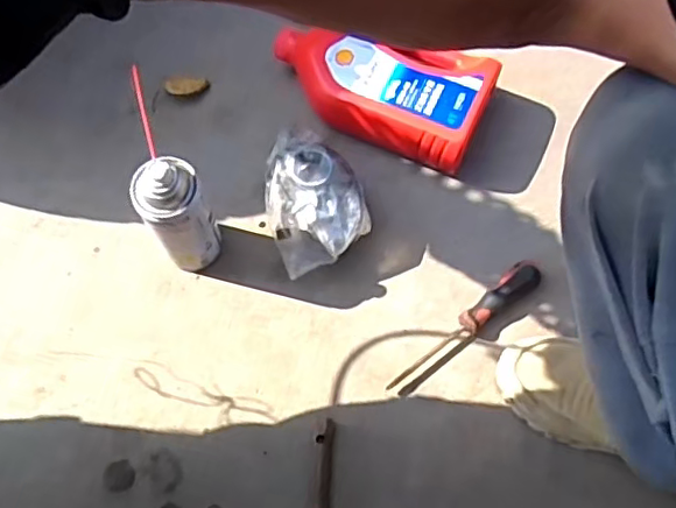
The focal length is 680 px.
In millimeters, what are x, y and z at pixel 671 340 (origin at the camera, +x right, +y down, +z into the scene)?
(172, 45, 349)

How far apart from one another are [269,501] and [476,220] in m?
0.38

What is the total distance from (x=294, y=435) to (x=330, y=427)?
3.9 cm

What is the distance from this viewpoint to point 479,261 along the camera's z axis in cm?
77.6

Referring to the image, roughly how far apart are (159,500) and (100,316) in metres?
0.21

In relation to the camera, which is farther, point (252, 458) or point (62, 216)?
point (62, 216)

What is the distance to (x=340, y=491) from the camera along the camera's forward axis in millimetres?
680

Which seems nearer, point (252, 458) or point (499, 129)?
point (252, 458)

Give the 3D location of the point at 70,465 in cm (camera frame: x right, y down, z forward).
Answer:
(-27.2, 21.5, 68.9)

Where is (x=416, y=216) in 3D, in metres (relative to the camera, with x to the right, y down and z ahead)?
(0.091, -0.044, 0.783)

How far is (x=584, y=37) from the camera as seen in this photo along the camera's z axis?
12.99 inches

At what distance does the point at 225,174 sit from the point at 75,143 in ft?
0.61

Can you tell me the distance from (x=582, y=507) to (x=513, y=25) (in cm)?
53.5

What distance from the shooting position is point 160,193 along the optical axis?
0.62m

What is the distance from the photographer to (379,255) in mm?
770

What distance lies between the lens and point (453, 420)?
0.71m

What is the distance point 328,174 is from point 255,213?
11.5 cm

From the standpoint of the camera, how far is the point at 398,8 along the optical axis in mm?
298

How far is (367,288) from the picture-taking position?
0.76m

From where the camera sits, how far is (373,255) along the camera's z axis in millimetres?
769

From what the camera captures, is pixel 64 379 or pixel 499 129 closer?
pixel 64 379
